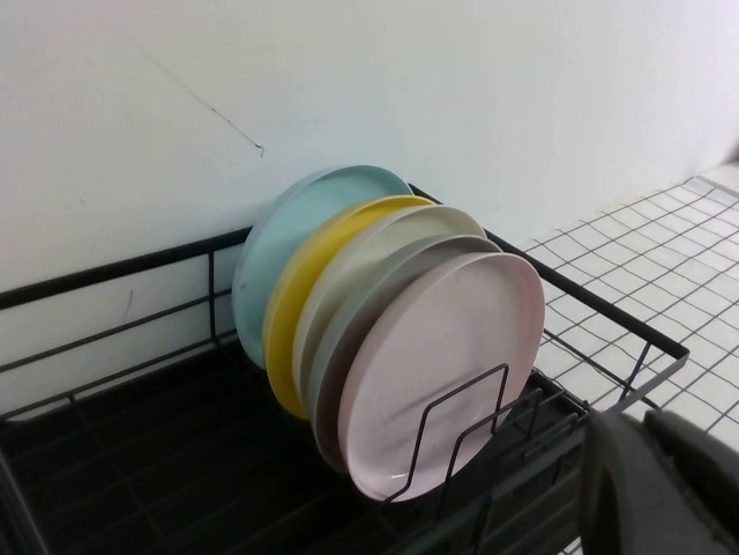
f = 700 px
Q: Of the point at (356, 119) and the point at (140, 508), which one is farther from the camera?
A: The point at (356, 119), I'd say.
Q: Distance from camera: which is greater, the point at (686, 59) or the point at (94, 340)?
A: My answer is the point at (686, 59).
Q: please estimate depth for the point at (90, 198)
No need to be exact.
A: Its depth is about 48cm.
